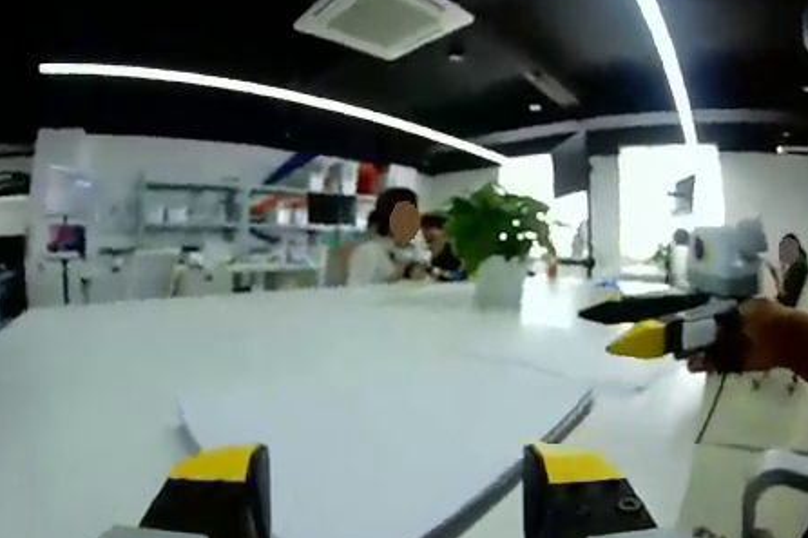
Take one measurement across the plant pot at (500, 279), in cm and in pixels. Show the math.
True size ≈ 13.0 cm
Edge pixels: (475, 281), (524, 284)
Size in pixels = sqrt((524 - 475)^2 + (284 - 281)^2) = 49 px
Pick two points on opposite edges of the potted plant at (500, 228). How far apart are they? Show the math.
True size ≈ 26.9 cm
Edge pixels: (483, 186), (523, 281)
Size in pixels = sqrt((523 - 483)^2 + (281 - 186)^2) = 103 px
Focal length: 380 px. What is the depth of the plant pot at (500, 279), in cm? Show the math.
Distance = focal length * true size / size in pixels = 380 * 13.0 / 49 = 100.8 cm
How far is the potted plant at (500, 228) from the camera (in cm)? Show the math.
Distance = focal length * true size / size in pixels = 380 * 26.9 / 103 = 99.2 cm
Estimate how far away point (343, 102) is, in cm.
444.4
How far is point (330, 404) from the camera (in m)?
0.299
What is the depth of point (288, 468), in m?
0.201
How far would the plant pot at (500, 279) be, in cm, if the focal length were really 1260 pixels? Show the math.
Distance = focal length * true size / size in pixels = 1260 * 13.0 / 49 = 334.3 cm
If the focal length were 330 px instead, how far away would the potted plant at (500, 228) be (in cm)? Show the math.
Distance = focal length * true size / size in pixels = 330 * 26.9 / 103 = 86.2 cm
